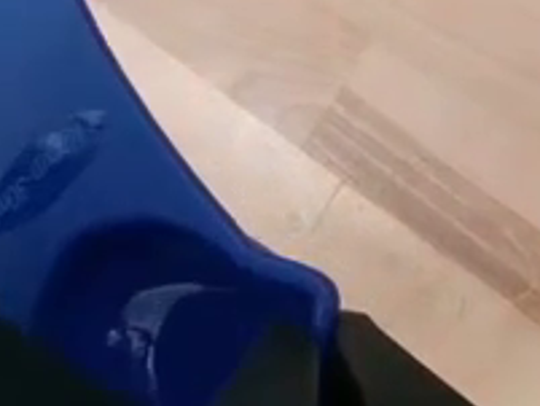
In the depth comparison of the handle @ <1, 20> and the point at <232, 55>, the closer one is the handle @ <1, 20>.
In the depth comparison of the point at <116, 44> and the point at <345, 216>, the closer one is the point at <345, 216>.
In the depth comparison of the point at <60, 267> and the point at <417, 305>, the closer one is the point at <60, 267>.
